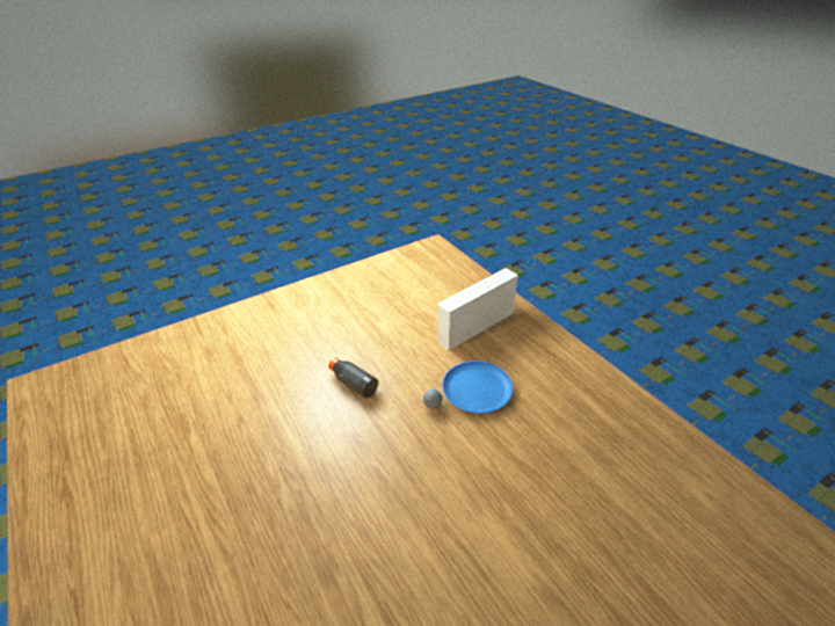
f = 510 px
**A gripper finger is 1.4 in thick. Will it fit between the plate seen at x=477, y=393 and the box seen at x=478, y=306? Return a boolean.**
true

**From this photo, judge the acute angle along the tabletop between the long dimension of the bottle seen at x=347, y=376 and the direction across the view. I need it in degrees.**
40°

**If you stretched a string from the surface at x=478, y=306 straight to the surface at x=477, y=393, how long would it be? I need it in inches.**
8.0 in

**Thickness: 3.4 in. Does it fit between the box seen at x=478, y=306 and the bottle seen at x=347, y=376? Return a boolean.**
true

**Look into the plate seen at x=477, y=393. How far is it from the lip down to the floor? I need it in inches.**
0.4 in

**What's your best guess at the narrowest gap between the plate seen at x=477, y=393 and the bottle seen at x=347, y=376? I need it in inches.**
5.1 in

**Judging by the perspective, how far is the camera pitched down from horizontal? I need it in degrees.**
39°

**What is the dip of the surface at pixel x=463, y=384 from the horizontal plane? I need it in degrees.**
0°

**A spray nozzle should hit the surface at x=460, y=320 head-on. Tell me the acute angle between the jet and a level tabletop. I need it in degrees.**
0°

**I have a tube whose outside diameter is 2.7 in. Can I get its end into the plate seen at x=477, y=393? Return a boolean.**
true

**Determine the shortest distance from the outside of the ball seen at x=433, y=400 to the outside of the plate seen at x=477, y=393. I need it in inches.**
0.4 in

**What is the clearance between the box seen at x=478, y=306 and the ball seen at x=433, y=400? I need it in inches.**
5.6 in

